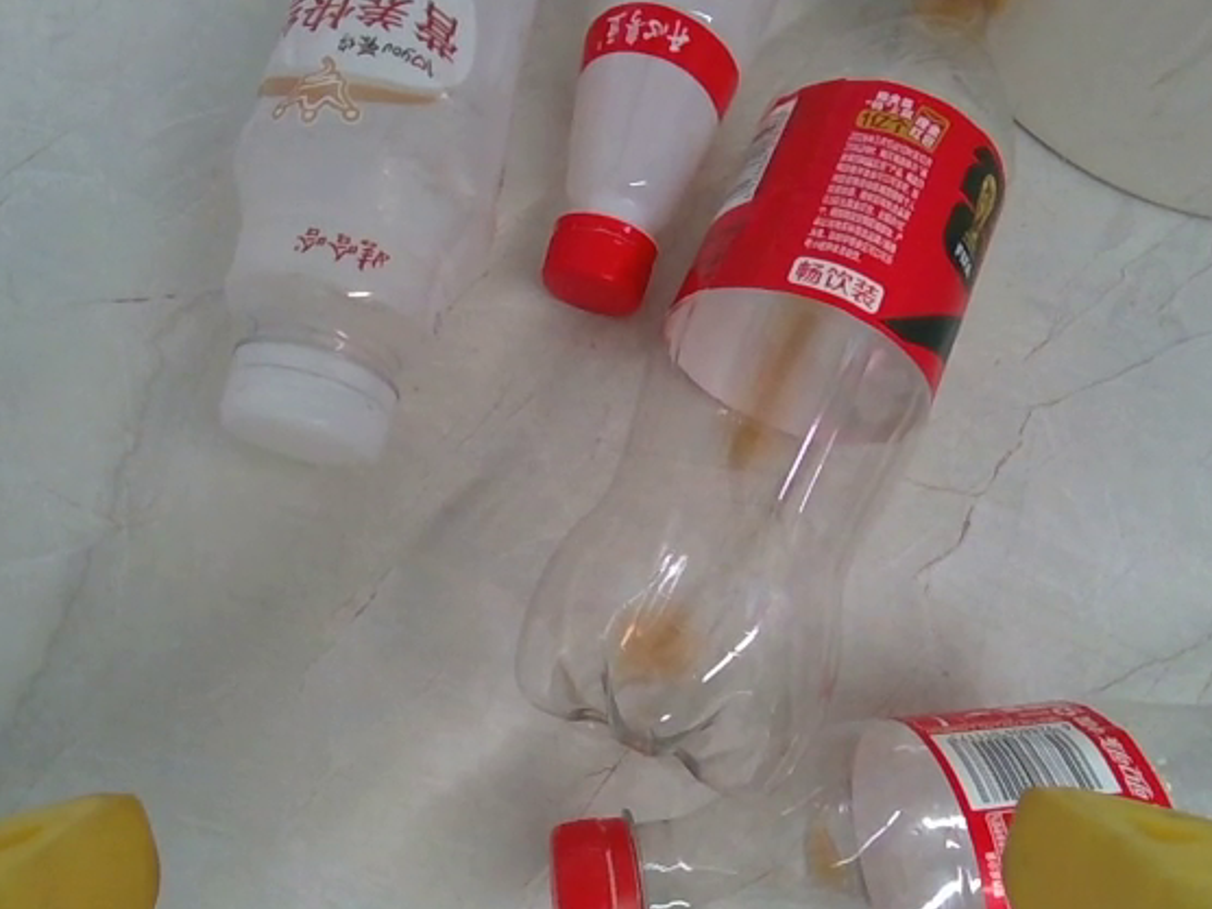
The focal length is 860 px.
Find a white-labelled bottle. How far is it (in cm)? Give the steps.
Pixel: (373, 142)
Endpoints: (240, 192), (491, 238)
Apparent span = sqrt((491 - 240)^2 + (238 - 192)^2) = 255 px
Real span ≈ 6.0 cm
Depth = focal length * real span / apparent span = 860 * 6.0 / 255 = 20.2 cm
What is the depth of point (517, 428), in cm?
24.8
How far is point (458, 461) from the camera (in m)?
0.244
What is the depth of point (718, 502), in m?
0.202
